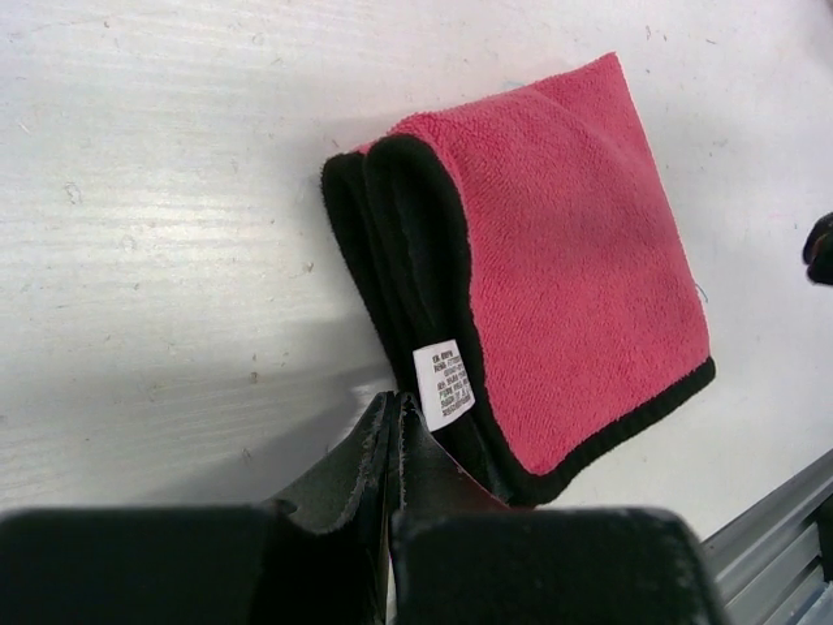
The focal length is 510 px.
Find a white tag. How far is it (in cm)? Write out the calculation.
Location: (447, 396)
Endpoints: (429, 347), (453, 420)
Size in pixels = √((453 − 429)² + (420 − 347)²) = 77 px
Real size ≈ 2.1 cm
Distance = focal length × real size / size in pixels = 510 × 2.1 / 77 = 13.9 cm
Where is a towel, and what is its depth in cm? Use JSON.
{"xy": [504, 227], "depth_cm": 15.9}
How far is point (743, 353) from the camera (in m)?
0.299
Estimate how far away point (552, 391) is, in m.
0.180
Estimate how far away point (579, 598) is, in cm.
3.0
